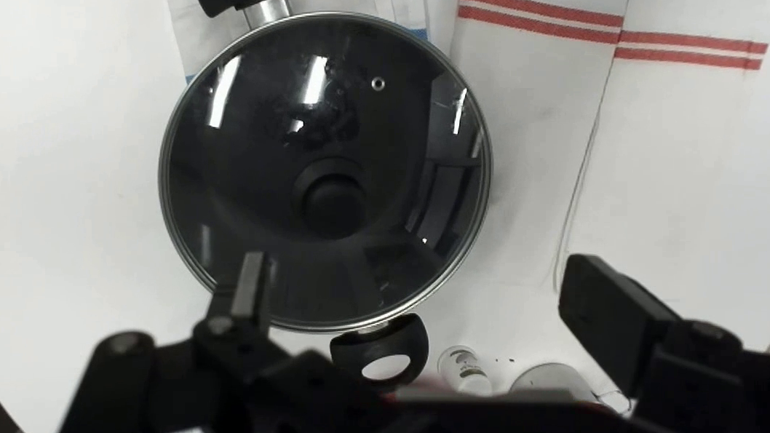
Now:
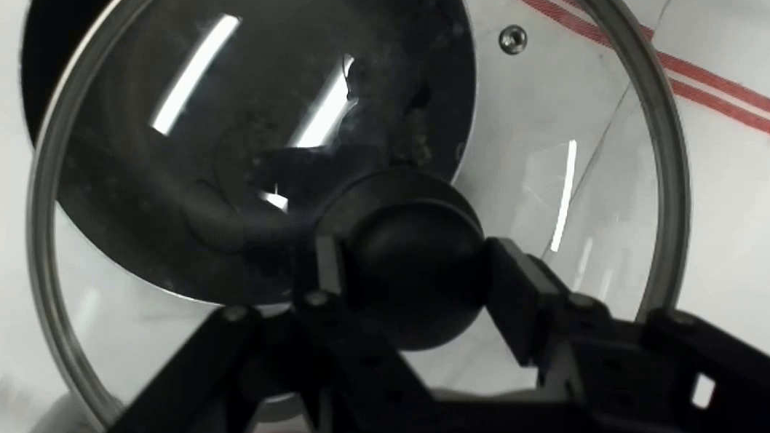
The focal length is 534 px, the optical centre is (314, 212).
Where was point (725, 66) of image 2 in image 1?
[693, 26]
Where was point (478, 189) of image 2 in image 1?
[504, 178]
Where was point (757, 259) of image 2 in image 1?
[752, 170]
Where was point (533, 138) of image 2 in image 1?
[541, 128]
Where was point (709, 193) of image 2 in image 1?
[699, 129]
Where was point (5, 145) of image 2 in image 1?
[144, 240]
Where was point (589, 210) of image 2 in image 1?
[599, 170]
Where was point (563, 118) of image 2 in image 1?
[562, 106]
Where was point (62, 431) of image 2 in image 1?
hidden
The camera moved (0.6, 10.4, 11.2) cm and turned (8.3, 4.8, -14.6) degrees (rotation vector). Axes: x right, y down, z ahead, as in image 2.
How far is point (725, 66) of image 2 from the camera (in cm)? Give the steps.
In image 1: (693, 26)
Lens distortion: small
Without the rotation = (693, 26) rotated by (-8.3, -4.8, 14.6) degrees = (643, 203)
Shift in y = 203 - 66 = 137 px
Pixels from centre = 203 - 212 = -9 px
Depth = (focal length * move down - pixels from centre * move ahead) / shift = (534 * 10.4 - (-9) * 11.2) / 137 = (5553.6 - (-100.8)) / 137 = 5654.4 / 137 = 41.3 cm
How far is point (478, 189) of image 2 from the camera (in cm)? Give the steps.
In image 1: (504, 178)
Lens distortion: small
Without the rotation = (504, 178) rotated by (-8.3, -4.8, 14.6) degrees = (449, 297)
Shift in y = 297 - 189 = 108 px
Pixels from centre = 297 - 212 = 85 px
Depth = (focal length * move down - pixels from centre * move ahead) / shift = (534 * 10.4 - 85 * 11.2) / 108 = (5553.6 - 952) / 108 = 4601.6 / 108 = 42.6 cm
